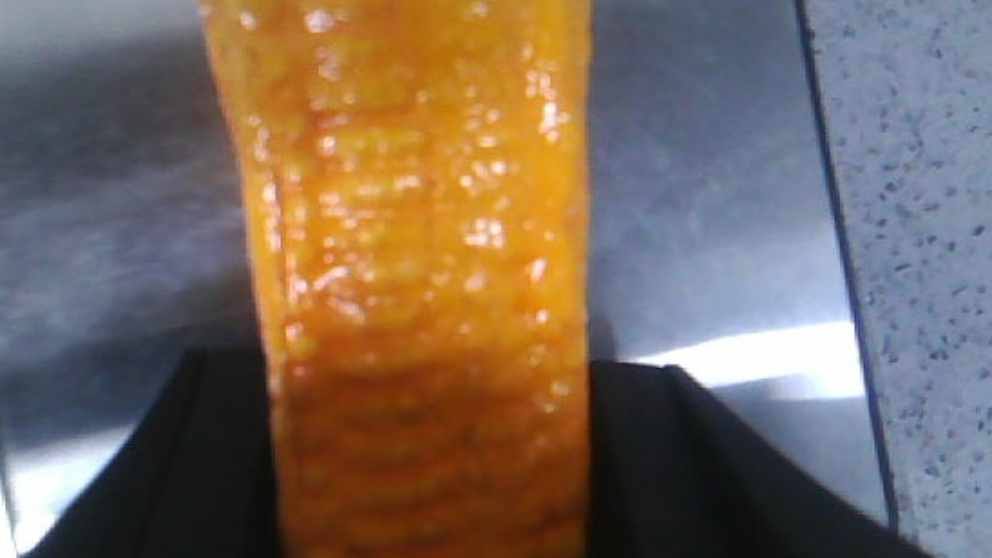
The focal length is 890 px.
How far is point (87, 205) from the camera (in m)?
0.140
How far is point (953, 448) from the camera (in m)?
0.188
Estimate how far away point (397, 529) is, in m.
0.092
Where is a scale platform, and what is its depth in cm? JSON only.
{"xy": [712, 156], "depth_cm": 14.7}
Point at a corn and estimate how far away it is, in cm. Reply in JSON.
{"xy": [410, 225], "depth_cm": 8.8}
